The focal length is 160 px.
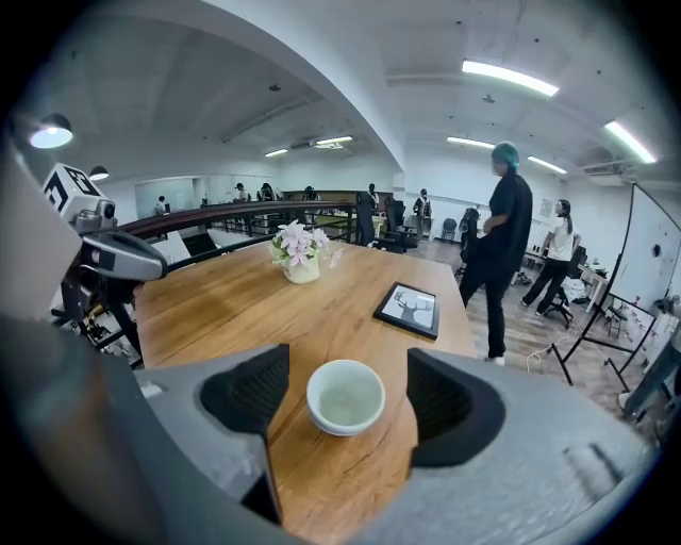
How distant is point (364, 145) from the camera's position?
4.86 metres

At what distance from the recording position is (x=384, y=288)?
509 mm

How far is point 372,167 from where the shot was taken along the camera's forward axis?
5104 mm

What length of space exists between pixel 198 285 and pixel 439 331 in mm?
726

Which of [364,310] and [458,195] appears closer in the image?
[364,310]

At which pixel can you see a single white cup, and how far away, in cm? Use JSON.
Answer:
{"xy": [346, 396], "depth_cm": 16.4}

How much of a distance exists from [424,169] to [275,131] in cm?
509.6

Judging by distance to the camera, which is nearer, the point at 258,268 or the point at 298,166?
the point at 258,268

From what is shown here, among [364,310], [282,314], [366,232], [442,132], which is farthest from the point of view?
[442,132]

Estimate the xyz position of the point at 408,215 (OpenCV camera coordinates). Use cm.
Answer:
(221.2, -185.9, 522.5)

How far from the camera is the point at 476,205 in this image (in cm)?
412.2

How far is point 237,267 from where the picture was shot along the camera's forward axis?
1.891 feet

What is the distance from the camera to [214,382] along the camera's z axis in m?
0.04

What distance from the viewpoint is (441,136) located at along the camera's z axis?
3.56 metres

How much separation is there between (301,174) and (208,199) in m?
3.70

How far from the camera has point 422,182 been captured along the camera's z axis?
4.66 metres

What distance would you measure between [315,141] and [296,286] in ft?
19.38

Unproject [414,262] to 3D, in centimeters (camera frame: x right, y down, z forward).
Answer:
(35.5, -3.3, 77.6)
